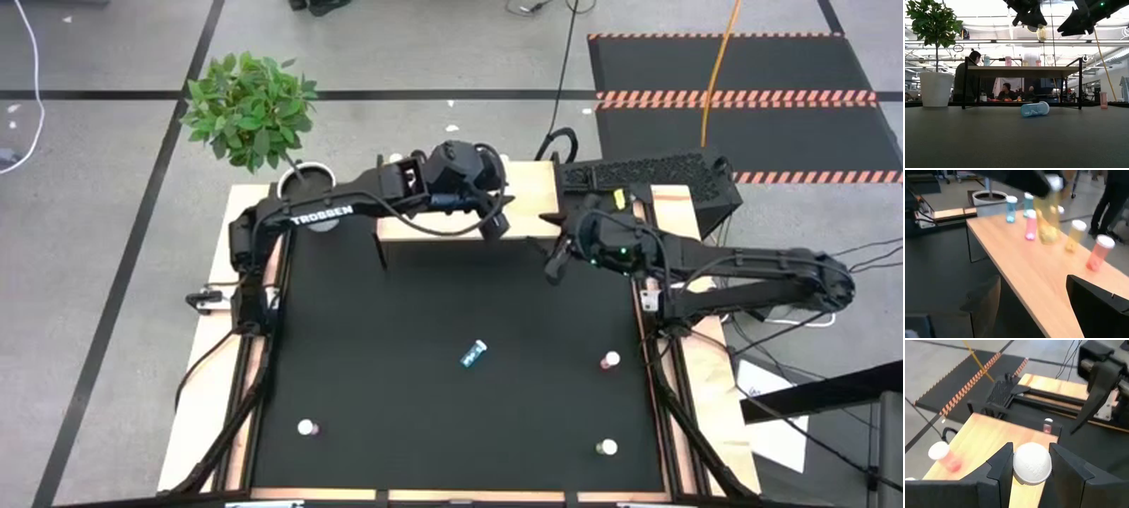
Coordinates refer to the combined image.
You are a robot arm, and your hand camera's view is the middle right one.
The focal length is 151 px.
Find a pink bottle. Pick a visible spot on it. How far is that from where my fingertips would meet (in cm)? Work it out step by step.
Where the fingertips would meet: pixel (1033, 280), depth ≈ 10.9 cm
Pink bottle: pixel (1099, 251), depth ≈ 25.7 cm
Ahead = object depth − fingertip depth = 25.7 − 10.9 = 14.8 cm
Right of the fingertips ≈ 12.8 cm
Down from the fingertips ≈ -2.4 cm
Straight-line distance = √(ahead² + right² + down²) = √(14.8² + 12.8² + (-2.4)²) = 19.7 cm
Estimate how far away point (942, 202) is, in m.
2.796
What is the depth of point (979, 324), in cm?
6.5
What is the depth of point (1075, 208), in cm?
317.0
